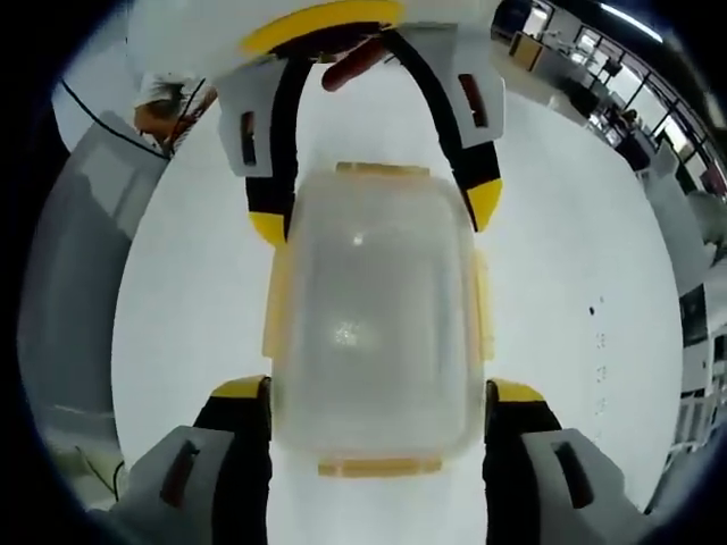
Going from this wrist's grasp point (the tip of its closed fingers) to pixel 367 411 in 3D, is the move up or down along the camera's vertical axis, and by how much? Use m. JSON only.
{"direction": "down", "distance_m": 0.033}

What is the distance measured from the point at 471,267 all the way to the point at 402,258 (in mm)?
54

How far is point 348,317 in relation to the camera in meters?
0.16

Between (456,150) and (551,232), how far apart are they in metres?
0.22

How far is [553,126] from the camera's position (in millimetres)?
334

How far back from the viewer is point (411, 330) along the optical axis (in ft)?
0.52

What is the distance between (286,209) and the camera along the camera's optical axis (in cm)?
11.6

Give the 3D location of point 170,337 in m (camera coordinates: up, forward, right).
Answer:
(-0.059, 0.167, -0.194)

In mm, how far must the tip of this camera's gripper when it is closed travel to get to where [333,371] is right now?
43

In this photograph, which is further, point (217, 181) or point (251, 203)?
point (217, 181)

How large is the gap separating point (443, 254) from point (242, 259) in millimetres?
173

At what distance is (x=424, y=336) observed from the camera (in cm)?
15.8

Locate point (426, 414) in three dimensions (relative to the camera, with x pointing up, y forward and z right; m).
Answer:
(-0.092, 0.138, 0.036)

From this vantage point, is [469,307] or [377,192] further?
[377,192]

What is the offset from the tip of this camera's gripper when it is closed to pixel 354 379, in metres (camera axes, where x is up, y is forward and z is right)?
(-0.012, 0.021, -0.022)

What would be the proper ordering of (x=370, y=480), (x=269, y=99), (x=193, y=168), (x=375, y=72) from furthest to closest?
(x=375, y=72) > (x=193, y=168) > (x=370, y=480) > (x=269, y=99)

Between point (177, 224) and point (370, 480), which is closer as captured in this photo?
point (370, 480)

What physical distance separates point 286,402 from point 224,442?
0.09 meters

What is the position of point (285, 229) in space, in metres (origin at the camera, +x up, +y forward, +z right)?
(0.026, 0.126, -0.048)

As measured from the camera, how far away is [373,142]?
25.1cm

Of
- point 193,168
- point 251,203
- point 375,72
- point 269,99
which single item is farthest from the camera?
point 375,72

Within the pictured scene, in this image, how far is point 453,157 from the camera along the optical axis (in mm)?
95

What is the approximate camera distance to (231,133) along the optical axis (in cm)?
7.5

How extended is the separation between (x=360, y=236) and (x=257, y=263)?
3.77 inches

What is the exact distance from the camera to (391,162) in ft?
0.79

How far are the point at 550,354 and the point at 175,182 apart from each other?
1.615 ft

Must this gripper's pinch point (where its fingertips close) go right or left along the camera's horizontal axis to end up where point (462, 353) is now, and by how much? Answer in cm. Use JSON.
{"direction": "right", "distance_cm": 5.1}
